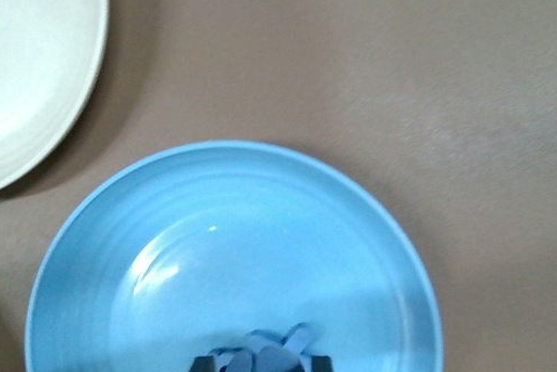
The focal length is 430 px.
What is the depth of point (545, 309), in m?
0.215
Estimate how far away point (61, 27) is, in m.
0.222
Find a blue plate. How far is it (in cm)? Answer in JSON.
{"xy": [212, 243], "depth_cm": 21.9}
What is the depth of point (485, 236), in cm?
21.5
